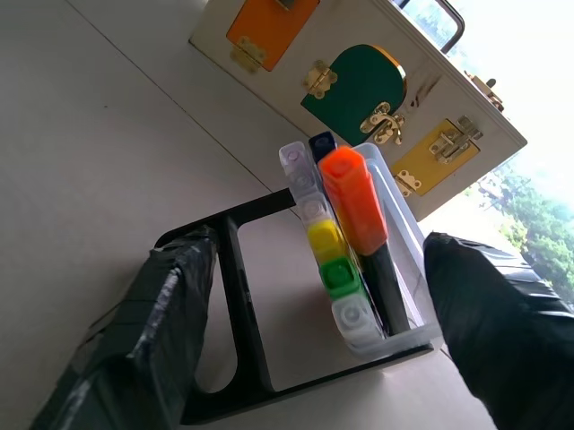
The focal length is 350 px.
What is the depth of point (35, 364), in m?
0.11
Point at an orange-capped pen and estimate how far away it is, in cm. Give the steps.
Pixel: (347, 181)
Edges: (334, 208), (374, 193)
Span in pixels = √((374 - 334)² + (208 - 193)²) = 43 px
Real span ≈ 1.2 cm
Depth = focal length · real span / span in pixels = 350 · 1.2 / 43 = 9.8 cm
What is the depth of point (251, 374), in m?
0.11
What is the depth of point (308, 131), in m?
0.33
